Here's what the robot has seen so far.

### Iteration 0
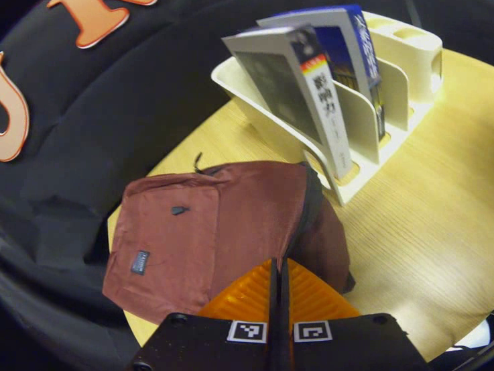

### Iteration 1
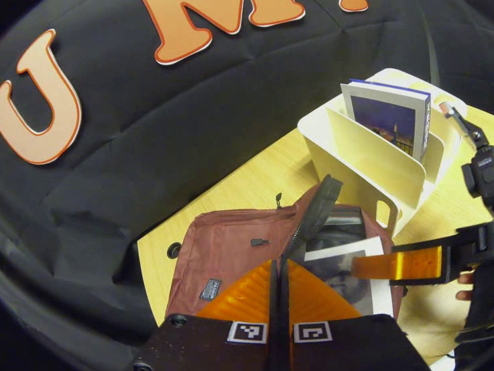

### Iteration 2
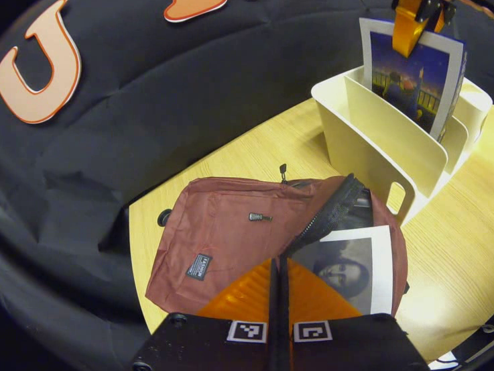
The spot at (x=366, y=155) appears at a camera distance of 28cm.
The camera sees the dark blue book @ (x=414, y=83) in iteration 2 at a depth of 21cm.
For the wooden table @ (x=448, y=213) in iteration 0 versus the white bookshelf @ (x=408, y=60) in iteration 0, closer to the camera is the wooden table.
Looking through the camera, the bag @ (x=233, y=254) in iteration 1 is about 39cm away.
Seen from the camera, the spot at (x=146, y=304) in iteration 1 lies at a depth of 55cm.
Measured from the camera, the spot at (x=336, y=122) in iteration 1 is 40cm away.
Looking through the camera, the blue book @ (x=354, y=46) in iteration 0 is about 16cm away.
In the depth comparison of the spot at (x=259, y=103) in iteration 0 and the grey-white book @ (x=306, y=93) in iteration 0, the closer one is the grey-white book @ (x=306, y=93) in iteration 0.
